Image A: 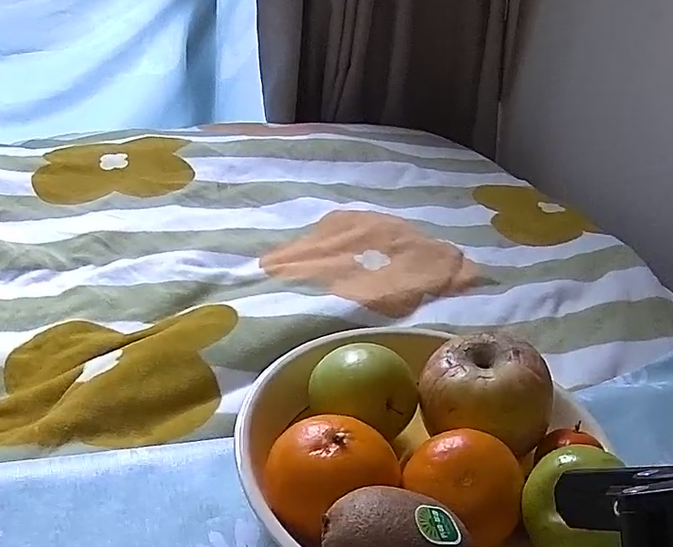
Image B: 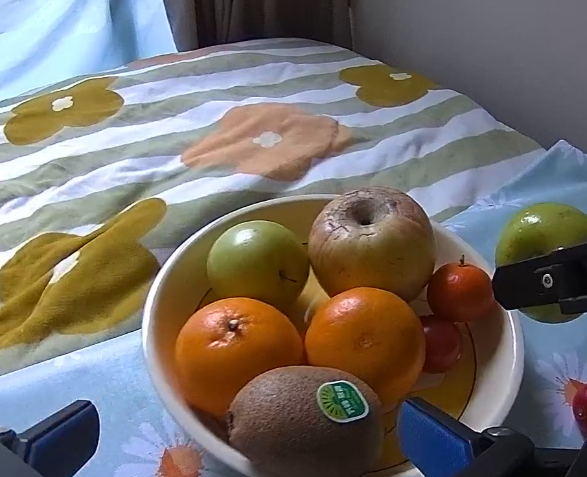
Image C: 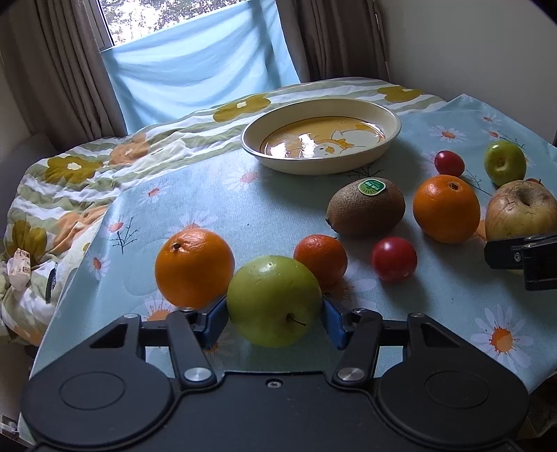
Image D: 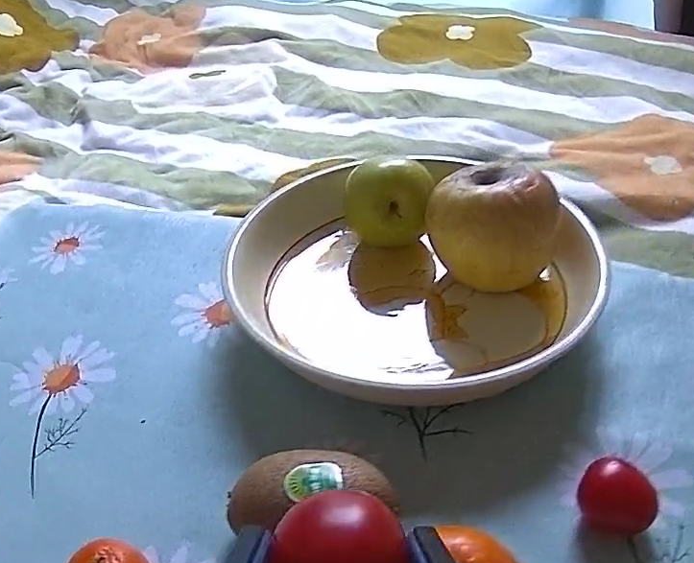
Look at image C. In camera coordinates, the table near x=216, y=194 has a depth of 0.29 m.
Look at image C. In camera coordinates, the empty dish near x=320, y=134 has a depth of 0.33 m.
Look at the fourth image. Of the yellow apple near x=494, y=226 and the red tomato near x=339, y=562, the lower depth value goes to the red tomato.
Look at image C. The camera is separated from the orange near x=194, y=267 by 0.16 m.
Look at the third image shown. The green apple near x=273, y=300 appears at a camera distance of 0.12 m.
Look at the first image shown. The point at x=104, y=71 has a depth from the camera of 1.47 m.
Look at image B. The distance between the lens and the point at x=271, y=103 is 0.94 m.
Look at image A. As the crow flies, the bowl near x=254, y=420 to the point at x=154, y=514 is 0.07 m.
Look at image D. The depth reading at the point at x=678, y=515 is 0.27 m.
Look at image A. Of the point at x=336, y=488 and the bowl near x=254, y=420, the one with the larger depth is the bowl near x=254, y=420.
